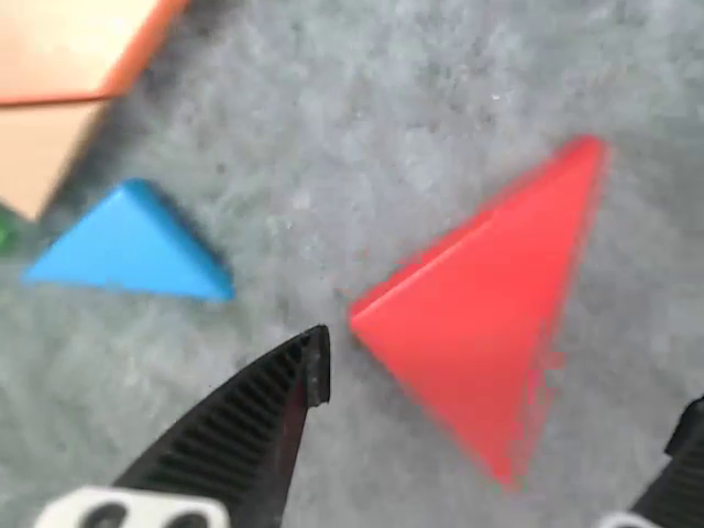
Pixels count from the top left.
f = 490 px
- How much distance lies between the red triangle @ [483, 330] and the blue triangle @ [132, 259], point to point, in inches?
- 3.4 in
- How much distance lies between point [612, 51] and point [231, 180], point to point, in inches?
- 3.5 in
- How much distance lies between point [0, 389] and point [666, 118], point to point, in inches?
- 7.5 in
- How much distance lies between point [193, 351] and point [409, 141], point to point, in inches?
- 3.2 in
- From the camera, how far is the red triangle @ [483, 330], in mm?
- 124 mm
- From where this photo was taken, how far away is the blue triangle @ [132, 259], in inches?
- 4.5 in
